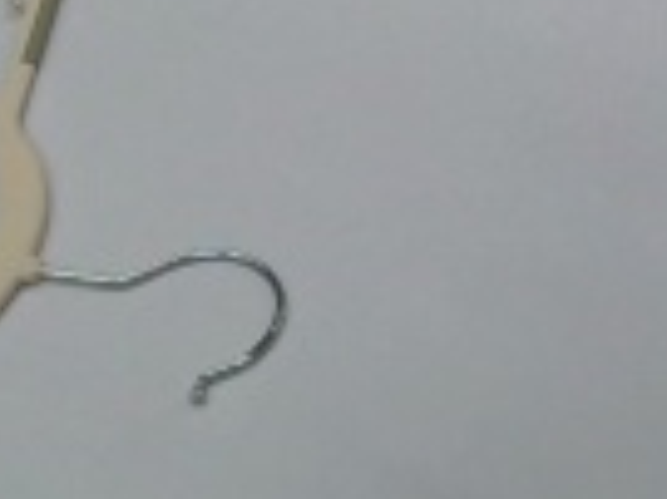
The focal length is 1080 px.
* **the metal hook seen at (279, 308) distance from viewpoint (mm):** 293
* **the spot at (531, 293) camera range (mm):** 286
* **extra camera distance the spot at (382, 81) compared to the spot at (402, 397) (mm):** 94
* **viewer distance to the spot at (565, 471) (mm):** 247
